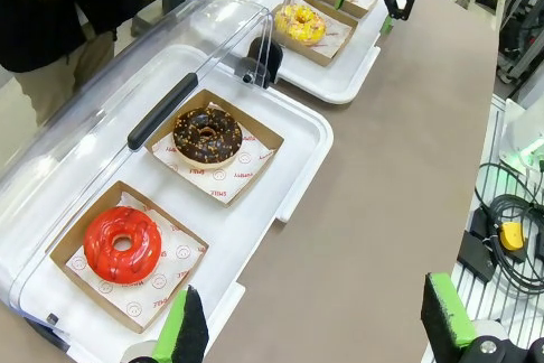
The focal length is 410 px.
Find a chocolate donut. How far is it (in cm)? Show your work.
Location: (206, 133)
Edges: (174, 137), (242, 137)
Size in the image = 242 - 174 = 68 px
Real size: about 9.1 cm
Distance = focal length * real size / size in the image = 410 * 9.1 / 68 = 54.9 cm
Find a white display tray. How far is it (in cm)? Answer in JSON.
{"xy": [234, 229], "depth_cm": 50.2}
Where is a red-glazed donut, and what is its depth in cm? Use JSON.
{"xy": [116, 266], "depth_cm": 41.8}
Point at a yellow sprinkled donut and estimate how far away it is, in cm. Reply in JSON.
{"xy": [296, 19], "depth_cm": 69.7}
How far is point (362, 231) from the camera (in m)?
0.544
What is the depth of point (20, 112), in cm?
151.3
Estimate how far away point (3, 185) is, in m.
0.322
